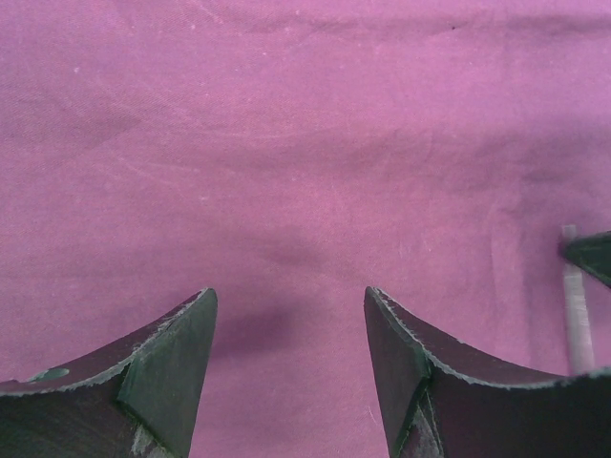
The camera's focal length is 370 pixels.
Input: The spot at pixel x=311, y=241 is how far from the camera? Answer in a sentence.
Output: The camera is 7.7 inches from the spot at pixel x=311, y=241.
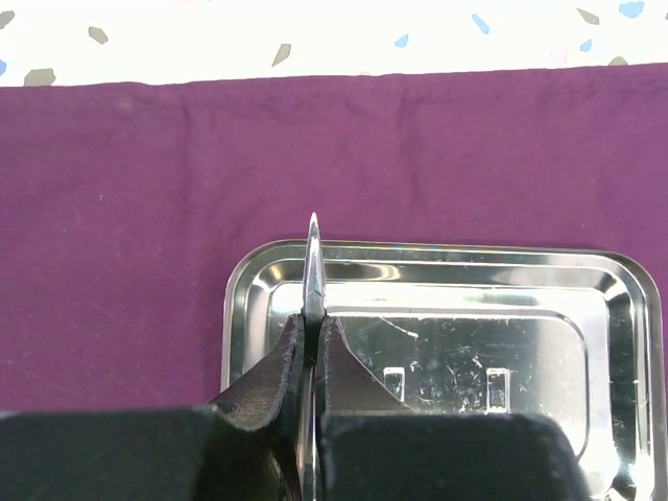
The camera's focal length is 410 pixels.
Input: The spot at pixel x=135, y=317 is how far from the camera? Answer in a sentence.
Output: The camera is 8.6 inches from the spot at pixel x=135, y=317.
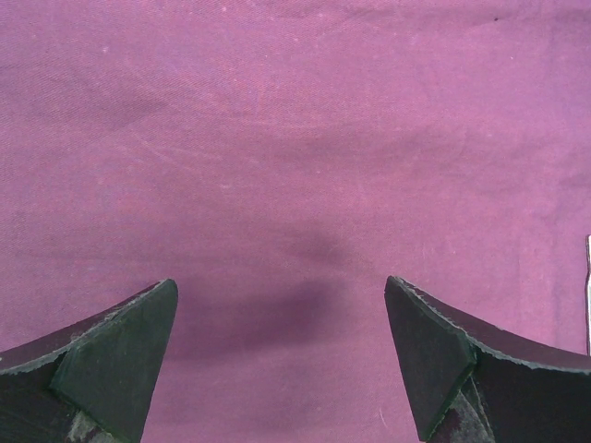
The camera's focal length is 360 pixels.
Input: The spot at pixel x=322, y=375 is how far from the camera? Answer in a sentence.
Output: The camera is 7.4 inches from the spot at pixel x=322, y=375.
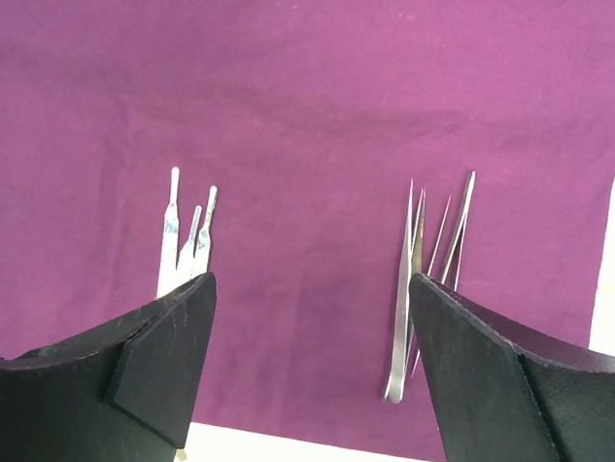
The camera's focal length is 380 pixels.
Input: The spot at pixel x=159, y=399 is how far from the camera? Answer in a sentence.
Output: The camera is 3.8 inches from the spot at pixel x=159, y=399.
